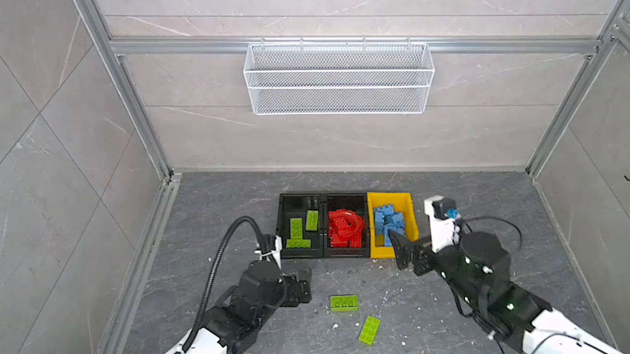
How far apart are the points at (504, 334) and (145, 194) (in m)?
1.055
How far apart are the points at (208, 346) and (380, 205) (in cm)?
65.3
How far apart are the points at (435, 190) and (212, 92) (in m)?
0.708
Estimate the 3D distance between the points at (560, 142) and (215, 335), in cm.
110.8
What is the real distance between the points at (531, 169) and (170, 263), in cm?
113.6
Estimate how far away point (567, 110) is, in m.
1.071
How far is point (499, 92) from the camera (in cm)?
105.8
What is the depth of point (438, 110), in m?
1.093
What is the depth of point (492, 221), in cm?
111.6
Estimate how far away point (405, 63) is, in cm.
94.9
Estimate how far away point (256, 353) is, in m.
0.868
